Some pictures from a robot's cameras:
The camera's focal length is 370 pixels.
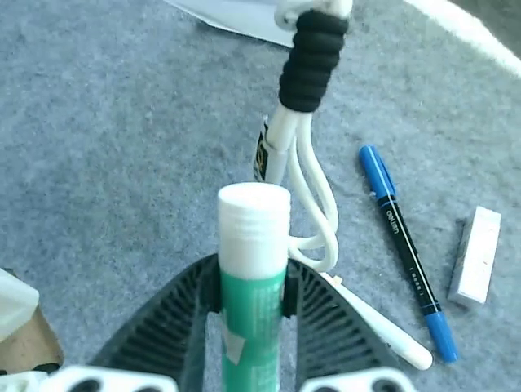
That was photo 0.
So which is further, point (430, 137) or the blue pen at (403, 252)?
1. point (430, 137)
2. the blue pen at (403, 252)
1
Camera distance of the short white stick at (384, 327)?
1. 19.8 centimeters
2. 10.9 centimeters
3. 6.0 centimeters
1
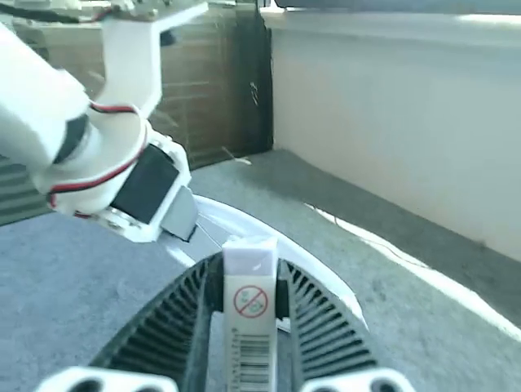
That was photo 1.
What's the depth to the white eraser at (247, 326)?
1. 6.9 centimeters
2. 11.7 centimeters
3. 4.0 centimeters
2
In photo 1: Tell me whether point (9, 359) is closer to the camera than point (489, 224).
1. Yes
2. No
1
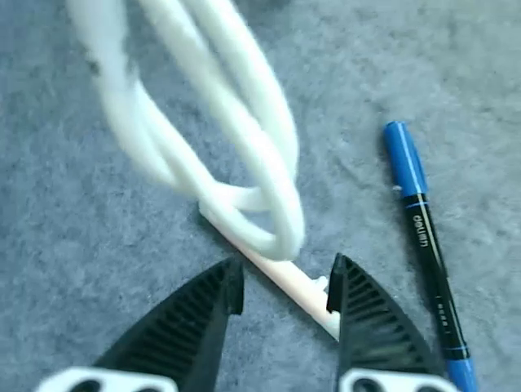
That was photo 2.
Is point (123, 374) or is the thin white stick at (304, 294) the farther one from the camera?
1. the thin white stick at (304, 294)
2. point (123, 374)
1
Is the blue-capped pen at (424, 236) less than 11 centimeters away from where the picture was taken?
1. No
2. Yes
1
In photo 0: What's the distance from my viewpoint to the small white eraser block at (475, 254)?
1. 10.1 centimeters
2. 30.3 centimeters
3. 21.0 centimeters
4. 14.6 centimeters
3
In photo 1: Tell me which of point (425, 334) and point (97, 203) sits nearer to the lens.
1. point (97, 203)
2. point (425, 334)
1
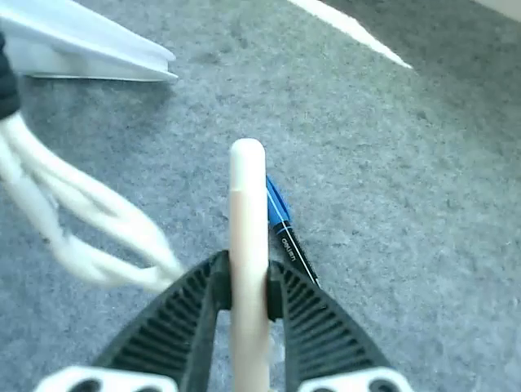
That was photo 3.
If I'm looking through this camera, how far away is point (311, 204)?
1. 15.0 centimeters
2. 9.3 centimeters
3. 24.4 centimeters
3
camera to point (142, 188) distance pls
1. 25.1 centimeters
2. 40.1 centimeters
1
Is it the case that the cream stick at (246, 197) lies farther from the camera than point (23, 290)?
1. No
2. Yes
1
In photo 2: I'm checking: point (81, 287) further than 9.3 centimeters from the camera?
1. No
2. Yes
2
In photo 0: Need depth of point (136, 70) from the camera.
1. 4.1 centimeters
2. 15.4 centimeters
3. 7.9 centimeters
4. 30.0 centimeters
4
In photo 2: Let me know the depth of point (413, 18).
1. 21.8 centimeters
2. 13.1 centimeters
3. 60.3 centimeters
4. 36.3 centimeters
1
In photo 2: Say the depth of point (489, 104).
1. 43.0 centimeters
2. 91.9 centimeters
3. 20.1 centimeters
3
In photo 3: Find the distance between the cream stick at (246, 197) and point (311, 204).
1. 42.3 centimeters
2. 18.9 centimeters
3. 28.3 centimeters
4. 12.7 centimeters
4
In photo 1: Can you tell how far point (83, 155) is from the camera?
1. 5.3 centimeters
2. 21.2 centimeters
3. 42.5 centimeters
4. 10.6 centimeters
2
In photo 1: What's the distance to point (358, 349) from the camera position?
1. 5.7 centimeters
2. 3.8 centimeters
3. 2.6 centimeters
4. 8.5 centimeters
4
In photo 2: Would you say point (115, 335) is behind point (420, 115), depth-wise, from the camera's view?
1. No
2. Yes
1
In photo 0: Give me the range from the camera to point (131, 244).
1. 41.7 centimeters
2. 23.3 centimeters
2
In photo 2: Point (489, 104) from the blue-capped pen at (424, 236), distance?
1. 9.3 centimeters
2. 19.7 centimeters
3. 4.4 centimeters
1
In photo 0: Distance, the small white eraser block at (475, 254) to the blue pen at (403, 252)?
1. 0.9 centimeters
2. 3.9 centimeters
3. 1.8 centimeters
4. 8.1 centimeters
2
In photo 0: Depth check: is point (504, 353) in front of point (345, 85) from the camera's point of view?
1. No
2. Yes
2
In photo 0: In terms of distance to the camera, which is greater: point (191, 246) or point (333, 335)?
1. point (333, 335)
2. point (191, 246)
2
